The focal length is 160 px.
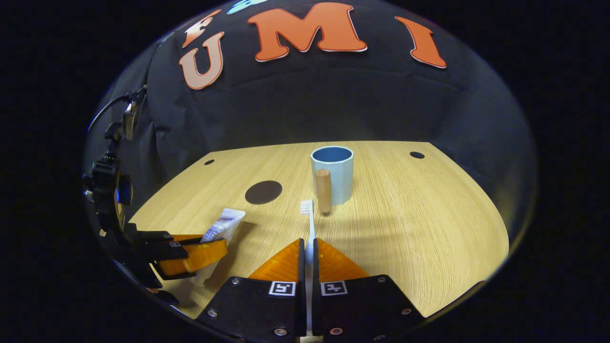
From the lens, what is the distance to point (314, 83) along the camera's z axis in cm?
38.5

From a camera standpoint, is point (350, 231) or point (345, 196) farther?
point (345, 196)

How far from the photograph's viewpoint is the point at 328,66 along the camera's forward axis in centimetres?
33.4

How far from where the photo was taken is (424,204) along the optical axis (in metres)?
0.23

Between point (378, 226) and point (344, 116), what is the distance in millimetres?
401

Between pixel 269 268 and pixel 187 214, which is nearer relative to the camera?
pixel 269 268

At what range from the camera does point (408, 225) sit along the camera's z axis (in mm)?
202

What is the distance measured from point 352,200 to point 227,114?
1.843 feet

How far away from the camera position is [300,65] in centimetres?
34.0

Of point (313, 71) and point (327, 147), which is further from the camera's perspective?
point (313, 71)

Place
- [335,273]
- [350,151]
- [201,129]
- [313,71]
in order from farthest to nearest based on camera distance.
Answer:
1. [201,129]
2. [313,71]
3. [350,151]
4. [335,273]

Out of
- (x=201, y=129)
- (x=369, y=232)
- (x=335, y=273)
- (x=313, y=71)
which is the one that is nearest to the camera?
(x=335, y=273)

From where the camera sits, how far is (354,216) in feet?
0.80

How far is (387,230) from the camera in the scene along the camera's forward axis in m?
0.20

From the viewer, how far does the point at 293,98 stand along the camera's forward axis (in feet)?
1.43

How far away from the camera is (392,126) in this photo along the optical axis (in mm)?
449

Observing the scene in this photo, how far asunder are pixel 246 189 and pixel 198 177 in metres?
0.24

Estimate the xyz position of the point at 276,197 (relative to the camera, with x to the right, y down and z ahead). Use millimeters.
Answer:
(-62, 51, 311)

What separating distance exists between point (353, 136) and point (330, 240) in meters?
0.43

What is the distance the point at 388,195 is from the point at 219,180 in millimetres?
443

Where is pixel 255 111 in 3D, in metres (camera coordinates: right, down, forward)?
(-0.182, -0.266, 0.484)

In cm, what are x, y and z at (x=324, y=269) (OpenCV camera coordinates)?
(1.2, 7.1, 8.4)

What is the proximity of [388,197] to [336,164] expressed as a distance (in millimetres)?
142
